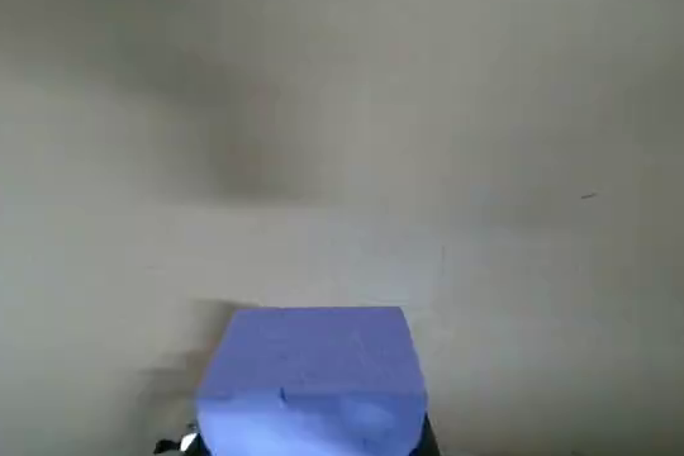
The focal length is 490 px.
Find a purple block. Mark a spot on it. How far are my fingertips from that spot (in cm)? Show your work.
Where the fingertips would meet: pixel (323, 419), depth ≈ 15.6 cm
Purple block: pixel (313, 397), depth ≈ 12.0 cm
Forward = object depth − fingertip depth = 12.0 − 15.6 = -3.6 cm
Right of the fingertips ≈ 0.0 cm
Down from the fingertips ≈ -1.8 cm
Straight-line distance = √(forward² + right² + down²) = √((-3.6)² + 0.0² + (-1.8)²) = 4.0 cm
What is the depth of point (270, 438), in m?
0.12
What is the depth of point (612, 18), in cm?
29.7
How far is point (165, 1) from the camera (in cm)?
26.0
